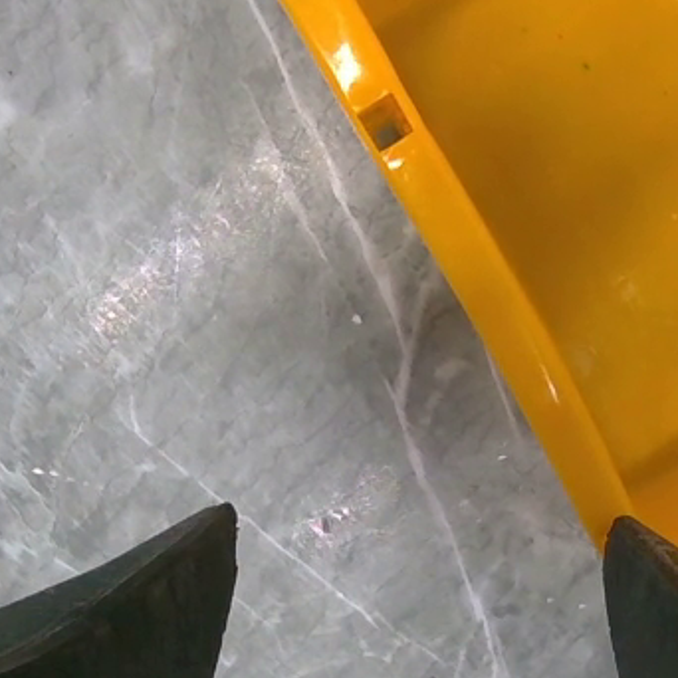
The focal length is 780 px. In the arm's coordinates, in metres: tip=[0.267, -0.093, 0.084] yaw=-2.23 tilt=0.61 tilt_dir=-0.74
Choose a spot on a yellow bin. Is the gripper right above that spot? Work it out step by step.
Yellow bin: at (671, 254)
Going straight down, the gripper lands at: (416, 425)
Offset right in the image ~ 0.070 m
Offset up in the image ~ 0.049 m
Image right, in the arm's axes = (cos(yaw), sin(yaw)) = (cos(-2.23), sin(-2.23)) = (-0.612, -0.790)
Image up, in the arm's axes = (-sin(yaw), cos(yaw)) = (0.790, -0.612)
Move = offset right * image right + offset up * image up = 0.070 * (-0.612, -0.790) + 0.049 * (0.790, -0.612) = (-0.004, -0.085) m
Target = tip + move = (0.267, -0.093) + (-0.004, -0.085) = (0.263, -0.178) m
Distance to move = sqrt((-0.004)**2 + (-0.085)**2) = 0.085 m
Lined up (within 0.02 m)? 0.085 >= 0.02, so no
